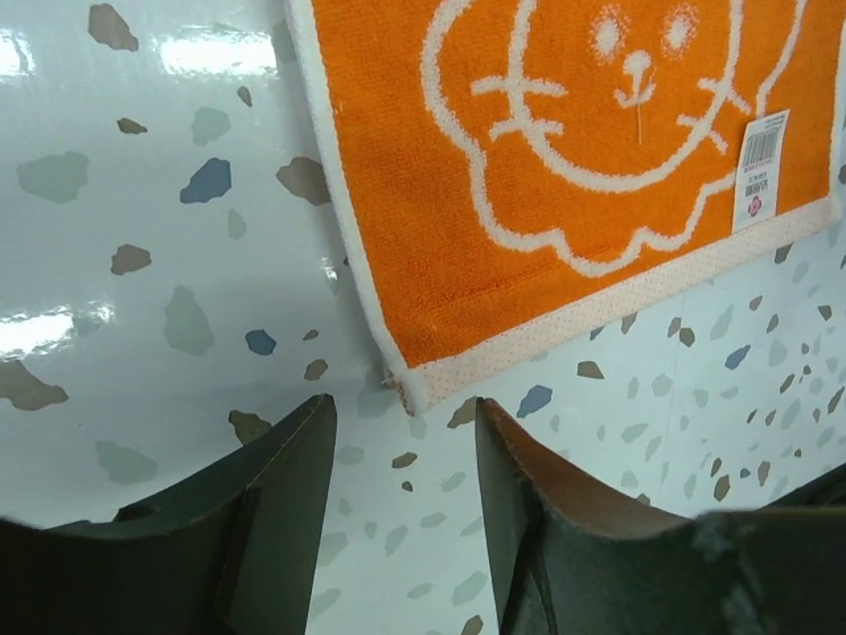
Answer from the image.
Counting only the direction the gripper points, the barcode label at (762, 144) is ahead of the jaw tips by 124 mm.
The gripper's remaining advance to be level with the towel at (545, 166) is 78 mm.
The white label at (756, 185) is located 194 mm from the end effector's fingertips.
